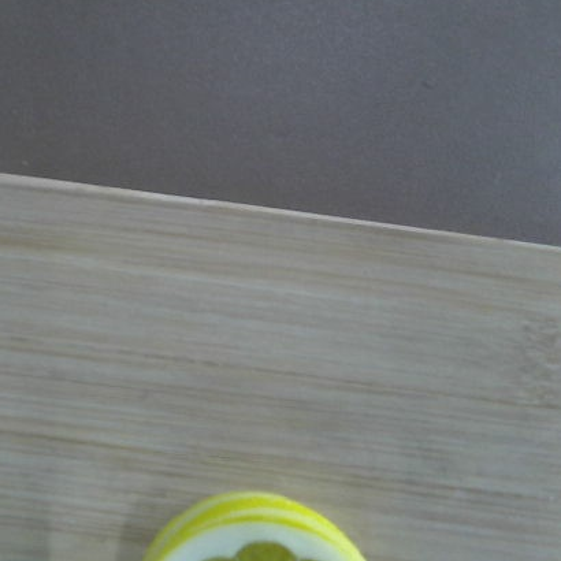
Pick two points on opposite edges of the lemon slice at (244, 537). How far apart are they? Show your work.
Real span ≈ 4.5 cm
Edge pixels: (156, 537), (346, 537)
Span in pixels = 346 - 156 = 190 px
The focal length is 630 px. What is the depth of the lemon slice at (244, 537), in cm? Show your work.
Distance = focal length × real span / span in pixels = 630 × 4.5 / 190 = 14.9 cm
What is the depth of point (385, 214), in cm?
18.8
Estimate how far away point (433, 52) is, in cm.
19.5
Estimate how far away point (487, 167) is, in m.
0.190
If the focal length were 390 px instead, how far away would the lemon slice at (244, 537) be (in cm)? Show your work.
Distance = focal length × real span / span in pixels = 390 × 4.5 / 190 = 9.2 cm
